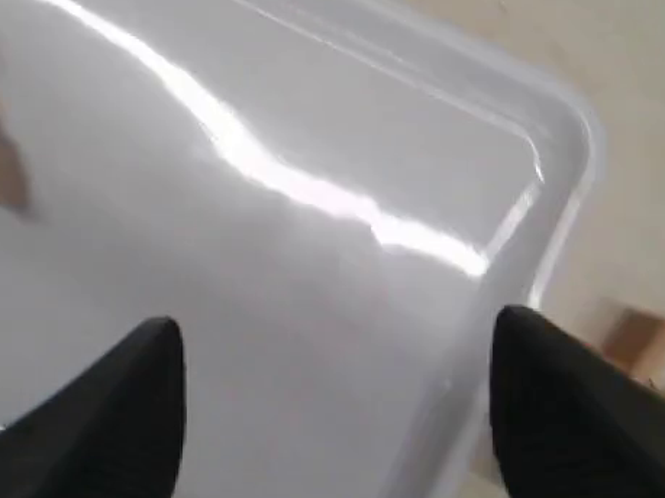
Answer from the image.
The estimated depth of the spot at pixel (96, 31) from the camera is 224 millimeters.
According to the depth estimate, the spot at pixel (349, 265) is 237 millimeters from the camera.
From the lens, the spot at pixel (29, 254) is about 224 millimeters away.
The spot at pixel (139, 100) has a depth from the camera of 226 millimeters.
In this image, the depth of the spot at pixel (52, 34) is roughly 222 millimeters.
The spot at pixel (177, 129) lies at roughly 228 millimeters from the camera.
